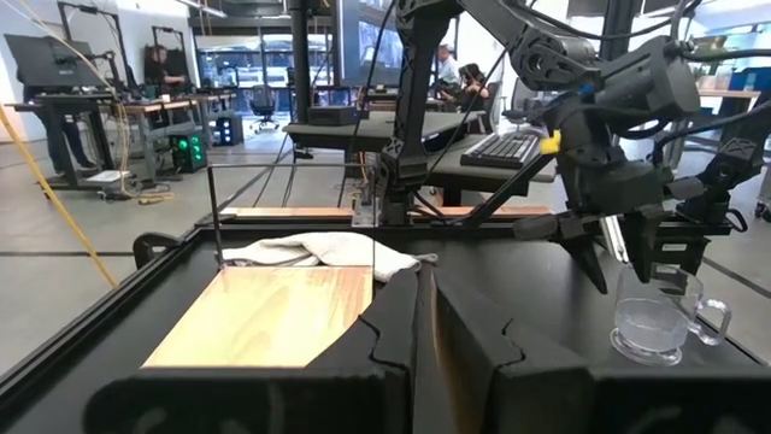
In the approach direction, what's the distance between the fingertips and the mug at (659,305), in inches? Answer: approximately 9.7 in
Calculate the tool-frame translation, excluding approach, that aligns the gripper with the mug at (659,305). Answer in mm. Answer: 266 mm to the right, 160 mm down
